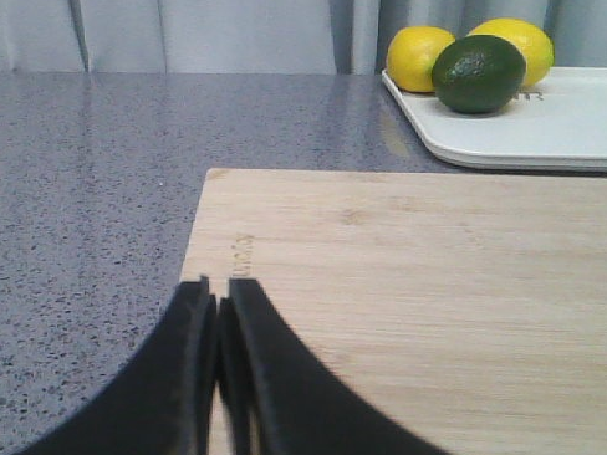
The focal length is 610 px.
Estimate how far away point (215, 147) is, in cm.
46.7
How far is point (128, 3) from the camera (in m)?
0.66
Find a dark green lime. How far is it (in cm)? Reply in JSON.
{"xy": [478, 73], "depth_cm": 48.8}
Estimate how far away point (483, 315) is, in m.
0.24
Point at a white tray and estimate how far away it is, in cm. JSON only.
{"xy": [555, 124], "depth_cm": 49.7}
